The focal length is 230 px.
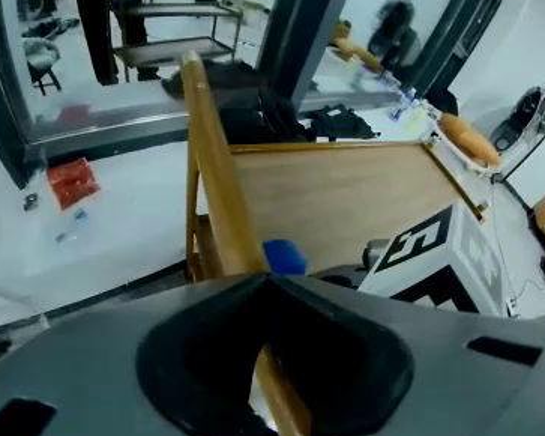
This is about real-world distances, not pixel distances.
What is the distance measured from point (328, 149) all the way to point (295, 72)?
0.442m

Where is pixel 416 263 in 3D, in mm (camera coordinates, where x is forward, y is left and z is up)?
(106, -72, -25)

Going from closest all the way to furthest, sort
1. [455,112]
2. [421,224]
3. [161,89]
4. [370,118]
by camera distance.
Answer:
[421,224] → [161,89] → [370,118] → [455,112]

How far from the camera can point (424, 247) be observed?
0.376ft

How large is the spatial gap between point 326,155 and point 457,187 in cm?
42.5

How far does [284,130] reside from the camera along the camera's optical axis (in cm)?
72.4

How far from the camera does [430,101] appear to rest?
5.914ft

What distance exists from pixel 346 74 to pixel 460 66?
1745 millimetres

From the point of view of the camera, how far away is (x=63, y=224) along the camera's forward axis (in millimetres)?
433

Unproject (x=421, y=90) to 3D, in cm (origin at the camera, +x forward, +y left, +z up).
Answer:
(162.1, -136.0, 106.6)

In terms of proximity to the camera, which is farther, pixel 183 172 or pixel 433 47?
pixel 433 47

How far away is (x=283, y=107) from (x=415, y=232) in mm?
670

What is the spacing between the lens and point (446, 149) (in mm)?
1561

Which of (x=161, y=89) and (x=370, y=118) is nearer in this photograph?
(x=161, y=89)

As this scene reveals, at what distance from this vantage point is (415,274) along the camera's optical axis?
10.4cm

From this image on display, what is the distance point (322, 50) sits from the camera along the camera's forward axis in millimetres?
615

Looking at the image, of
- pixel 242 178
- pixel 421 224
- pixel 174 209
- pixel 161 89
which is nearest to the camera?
pixel 421 224

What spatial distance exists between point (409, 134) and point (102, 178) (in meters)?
1.713

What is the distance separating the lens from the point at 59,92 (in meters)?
0.592

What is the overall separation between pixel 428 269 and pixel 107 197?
2.117 ft

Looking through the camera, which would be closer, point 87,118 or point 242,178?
point 242,178

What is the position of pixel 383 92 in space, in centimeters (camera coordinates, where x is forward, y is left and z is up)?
(148.5, -88.2, 93.2)

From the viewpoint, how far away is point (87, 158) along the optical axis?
0.522 meters
